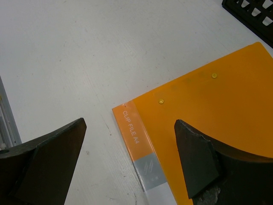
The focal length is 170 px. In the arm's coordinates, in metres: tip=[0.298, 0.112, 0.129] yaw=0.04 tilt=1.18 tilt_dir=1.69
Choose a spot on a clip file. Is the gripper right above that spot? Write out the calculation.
Clip file: pixel (213, 102)
Spot straight below the gripper: (145, 135)
Error right in the picture ≈ 0.099 m
Error up in the picture ≈ 0.044 m
Picture right, in the arm's axes = (cos(yaw), sin(yaw)) = (cos(0.04), sin(0.04)) = (0.999, 0.040)
Picture up, in the arm's axes = (-sin(yaw), cos(yaw)) = (-0.040, 0.999)
Move = error right * picture right + error up * picture up = 0.099 * (0.999, 0.040) + 0.044 * (-0.040, 0.999) = (0.097, 0.048) m
Target = tip + move = (0.298, 0.112) + (0.097, 0.048) = (0.395, 0.160) m
Distance to move = sqrt(0.097^2 + 0.048^2) = 0.108 m
Lined up (within 0.02 m)? 0.108 >= 0.02, so no
